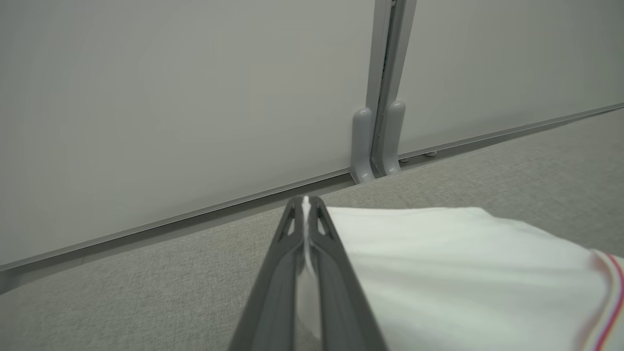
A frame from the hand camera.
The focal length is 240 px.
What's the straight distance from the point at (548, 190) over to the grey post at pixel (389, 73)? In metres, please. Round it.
0.33 metres
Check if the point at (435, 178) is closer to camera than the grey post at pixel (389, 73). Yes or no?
yes
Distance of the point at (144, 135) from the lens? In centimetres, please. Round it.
38 centimetres
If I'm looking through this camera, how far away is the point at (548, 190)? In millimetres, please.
188 millimetres
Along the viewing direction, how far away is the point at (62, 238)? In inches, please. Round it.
19 inches
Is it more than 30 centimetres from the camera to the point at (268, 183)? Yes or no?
yes
